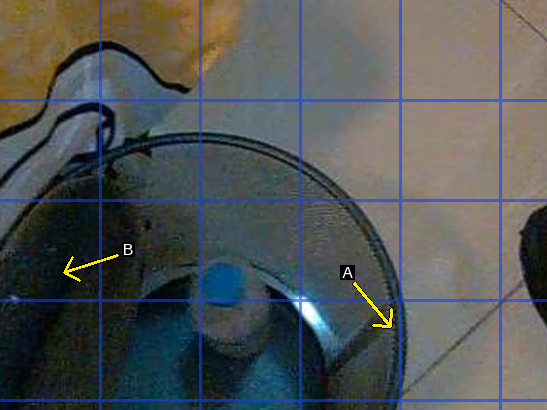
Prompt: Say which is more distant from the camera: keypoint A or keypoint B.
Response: keypoint A

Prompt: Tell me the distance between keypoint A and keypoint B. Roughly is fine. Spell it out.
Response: fifteen inches

